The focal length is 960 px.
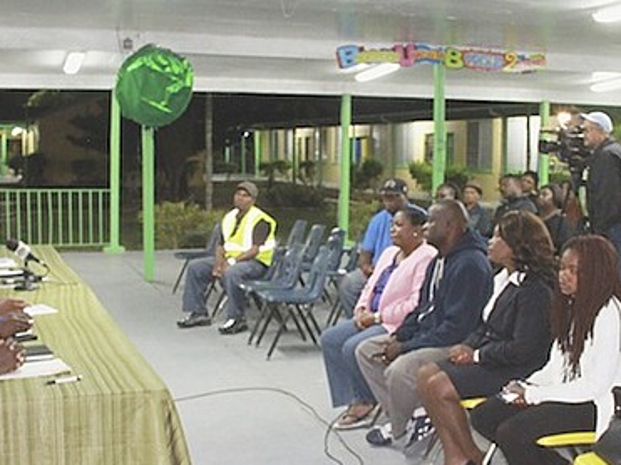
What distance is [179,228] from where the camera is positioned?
576 inches

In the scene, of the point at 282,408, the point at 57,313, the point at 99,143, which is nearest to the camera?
the point at 57,313

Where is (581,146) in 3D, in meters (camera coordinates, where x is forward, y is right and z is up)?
(6.48, 1.84, 0.58)

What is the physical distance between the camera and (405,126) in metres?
19.8

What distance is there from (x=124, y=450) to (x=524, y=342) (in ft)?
5.79

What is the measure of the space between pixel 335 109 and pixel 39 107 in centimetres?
591

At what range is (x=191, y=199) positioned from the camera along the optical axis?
17601 millimetres

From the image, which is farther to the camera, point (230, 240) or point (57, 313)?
point (230, 240)

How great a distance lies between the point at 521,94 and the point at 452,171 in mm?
3080

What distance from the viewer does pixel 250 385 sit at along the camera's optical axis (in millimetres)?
5943

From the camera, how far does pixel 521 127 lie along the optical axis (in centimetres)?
1783

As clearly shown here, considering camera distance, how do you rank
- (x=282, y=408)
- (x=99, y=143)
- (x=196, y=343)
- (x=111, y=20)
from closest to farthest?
1. (x=282, y=408)
2. (x=196, y=343)
3. (x=111, y=20)
4. (x=99, y=143)

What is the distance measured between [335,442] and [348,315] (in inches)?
99.5

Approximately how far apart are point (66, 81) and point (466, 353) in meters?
10.6

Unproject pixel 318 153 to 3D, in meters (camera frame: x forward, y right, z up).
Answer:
(20.51, 0.18, 1.69)

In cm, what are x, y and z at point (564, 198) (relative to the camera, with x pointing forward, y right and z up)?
(788, 210, 28)

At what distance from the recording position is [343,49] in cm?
949

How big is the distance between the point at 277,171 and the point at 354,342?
1570 centimetres

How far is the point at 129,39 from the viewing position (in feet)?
31.3

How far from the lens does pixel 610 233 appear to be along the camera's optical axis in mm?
5747

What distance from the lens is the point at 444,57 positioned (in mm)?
9899
